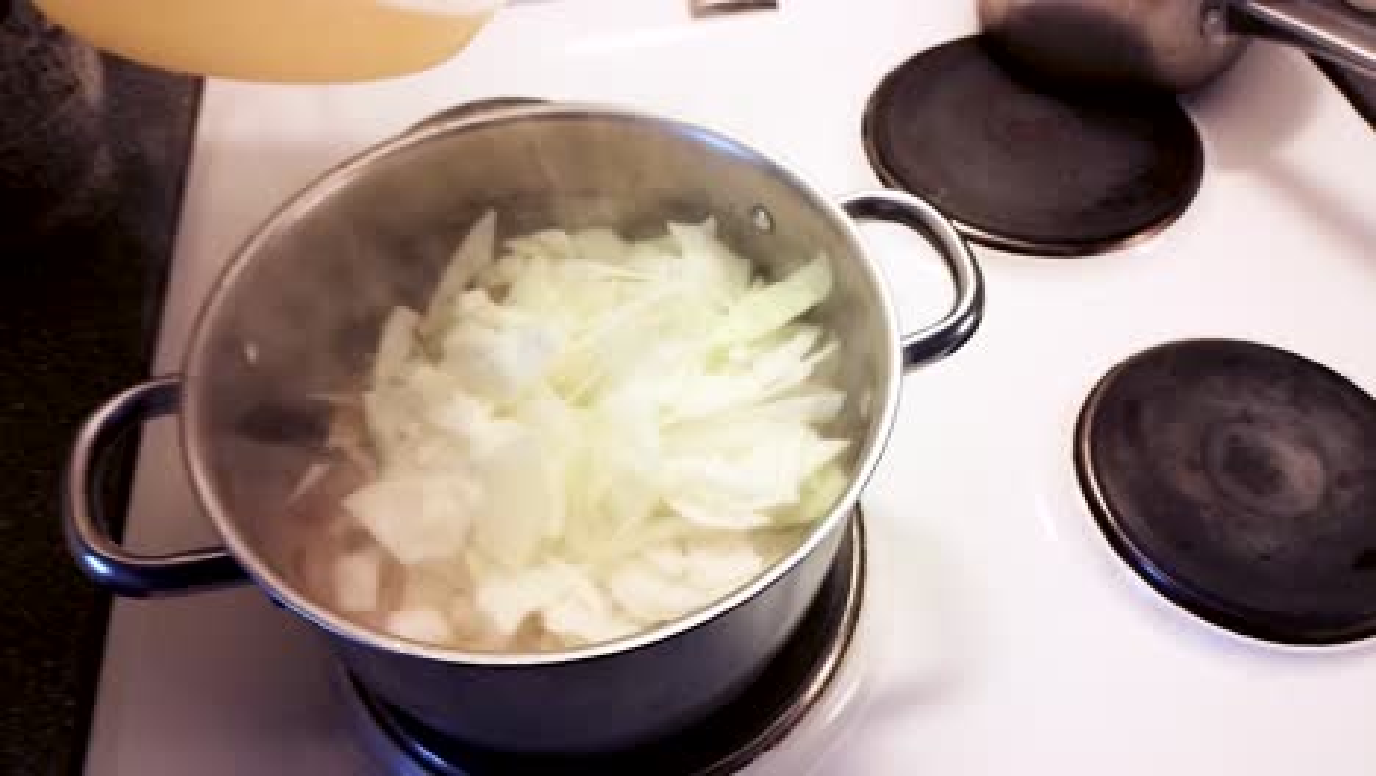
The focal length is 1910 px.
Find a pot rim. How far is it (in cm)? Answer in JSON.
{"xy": [551, 656], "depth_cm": 56.1}
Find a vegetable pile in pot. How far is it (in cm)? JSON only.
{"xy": [574, 442], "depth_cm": 68.7}
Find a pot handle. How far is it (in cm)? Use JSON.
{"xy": [89, 509], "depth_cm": 60.0}
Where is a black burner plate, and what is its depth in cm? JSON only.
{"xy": [1030, 154], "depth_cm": 84.1}
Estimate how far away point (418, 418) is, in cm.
70.2
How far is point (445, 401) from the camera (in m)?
0.698
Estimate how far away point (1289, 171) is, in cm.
82.9
